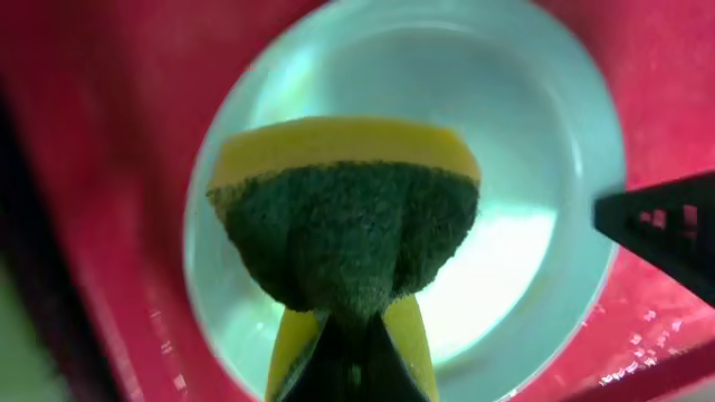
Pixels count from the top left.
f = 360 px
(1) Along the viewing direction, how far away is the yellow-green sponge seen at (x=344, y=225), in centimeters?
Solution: 8 cm
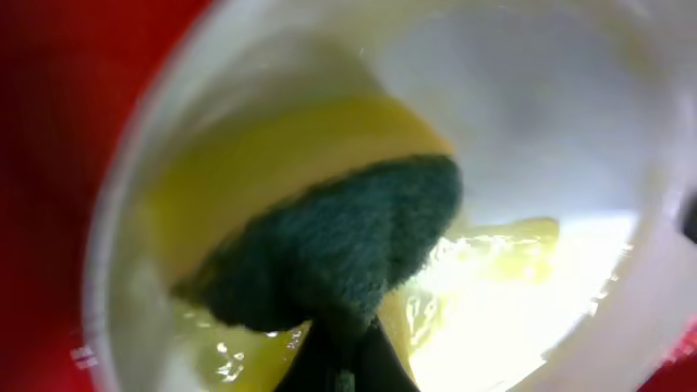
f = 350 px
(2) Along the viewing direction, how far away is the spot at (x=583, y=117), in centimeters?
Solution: 11 cm
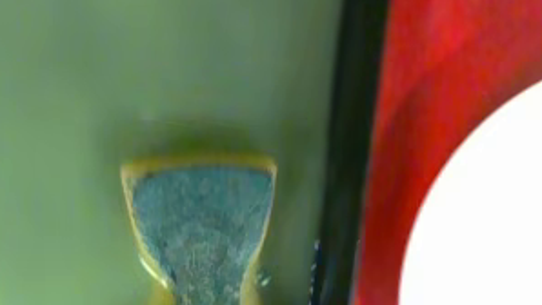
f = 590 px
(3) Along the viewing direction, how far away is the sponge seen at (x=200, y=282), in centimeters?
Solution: 21 cm
